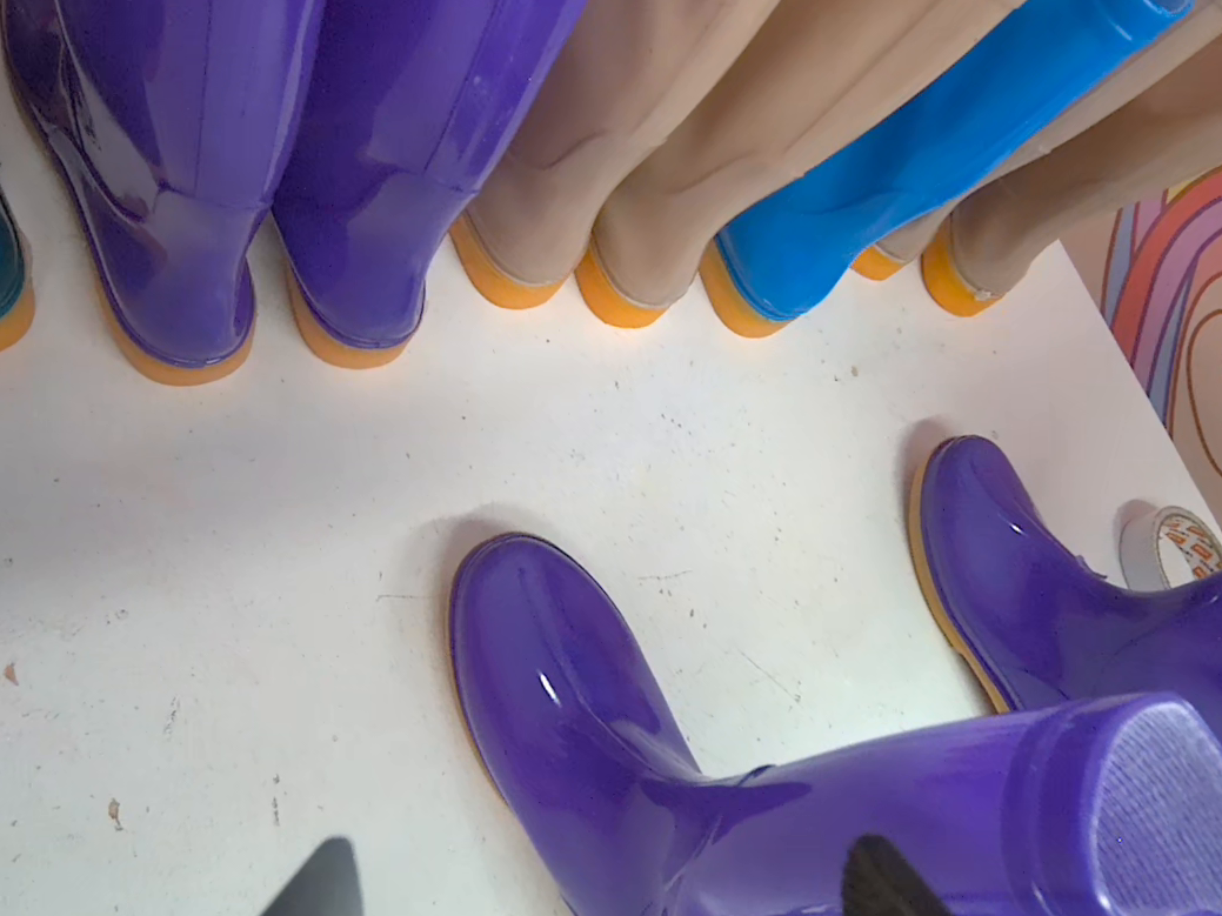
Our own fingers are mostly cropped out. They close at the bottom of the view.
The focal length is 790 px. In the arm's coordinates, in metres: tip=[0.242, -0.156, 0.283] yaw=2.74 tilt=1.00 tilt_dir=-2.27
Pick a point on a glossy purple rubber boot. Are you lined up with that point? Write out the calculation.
Glossy purple rubber boot: at (1080, 823)
Where the gripper would land if lowered straight down: (321, 871)
Error right in the picture ≈ 0.090 m
Error up in the picture ≈ 0.007 m
Picture right, in the arm's axes = (cos(yaw), sin(yaw)) = (cos(2.74), sin(2.74)) = (-0.920, 0.391)
Picture up, in the arm's axes = (-sin(yaw), cos(yaw)) = (-0.391, -0.920)
Move = error right × picture right + error up × picture up = 0.090 × (-0.920, 0.391) + 0.007 × (-0.391, -0.920) = (-0.086, 0.029) m
Target = tip + move = (0.242, -0.156) + (-0.086, 0.029) = (0.156, -0.127) m
Length of the move = √((-0.086)² + 0.029²) = 0.091 m
Lined up (within 0.02 m)? 0.091 ≥ 0.02, so no
